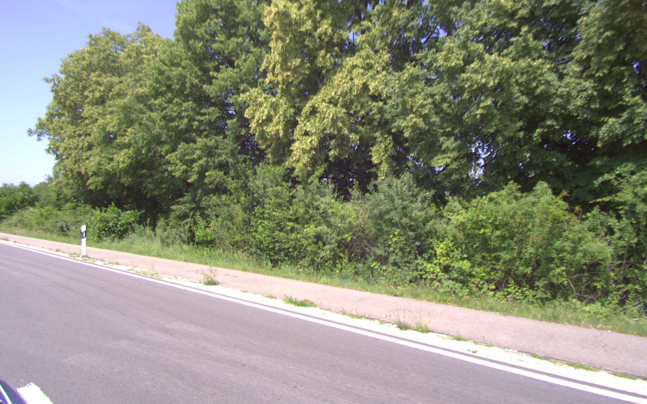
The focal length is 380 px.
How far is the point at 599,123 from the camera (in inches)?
333

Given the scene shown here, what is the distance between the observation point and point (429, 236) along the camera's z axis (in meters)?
9.82

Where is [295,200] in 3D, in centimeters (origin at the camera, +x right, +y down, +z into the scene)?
(-89, -5, 1203)

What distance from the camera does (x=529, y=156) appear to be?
881cm

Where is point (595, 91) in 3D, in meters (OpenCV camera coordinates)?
(5.37, -2.12, 7.82)

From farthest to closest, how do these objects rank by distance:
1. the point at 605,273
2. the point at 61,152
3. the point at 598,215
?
the point at 61,152 > the point at 598,215 > the point at 605,273

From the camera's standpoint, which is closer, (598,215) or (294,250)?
(598,215)

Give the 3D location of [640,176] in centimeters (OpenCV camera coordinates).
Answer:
(672, -53, 845)

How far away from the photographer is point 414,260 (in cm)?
974

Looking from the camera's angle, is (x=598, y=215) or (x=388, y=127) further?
(x=388, y=127)

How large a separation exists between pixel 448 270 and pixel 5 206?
47.9 meters

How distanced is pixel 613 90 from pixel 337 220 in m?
6.87

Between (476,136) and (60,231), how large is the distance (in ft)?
94.0

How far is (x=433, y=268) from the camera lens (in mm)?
9382

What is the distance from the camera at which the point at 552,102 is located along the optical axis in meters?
8.35

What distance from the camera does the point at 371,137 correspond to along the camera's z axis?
12.6 meters

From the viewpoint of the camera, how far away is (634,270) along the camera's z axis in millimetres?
7403

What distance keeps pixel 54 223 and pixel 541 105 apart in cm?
3534

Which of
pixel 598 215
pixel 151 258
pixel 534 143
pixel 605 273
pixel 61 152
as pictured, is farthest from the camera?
pixel 61 152

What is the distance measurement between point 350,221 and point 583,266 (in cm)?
524

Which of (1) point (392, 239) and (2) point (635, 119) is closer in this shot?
(2) point (635, 119)

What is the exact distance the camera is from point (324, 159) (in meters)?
12.5

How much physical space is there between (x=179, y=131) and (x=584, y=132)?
17.1m
